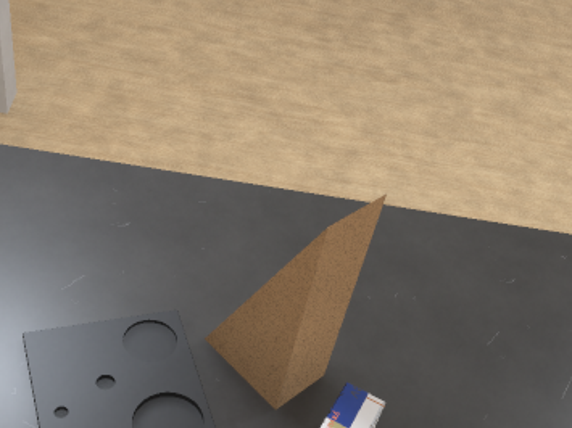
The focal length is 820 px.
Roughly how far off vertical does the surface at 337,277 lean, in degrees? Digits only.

0

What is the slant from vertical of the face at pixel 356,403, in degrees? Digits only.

90

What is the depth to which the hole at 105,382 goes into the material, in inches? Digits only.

0.2

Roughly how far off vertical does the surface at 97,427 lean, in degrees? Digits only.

90

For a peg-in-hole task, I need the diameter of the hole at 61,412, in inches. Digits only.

0.4

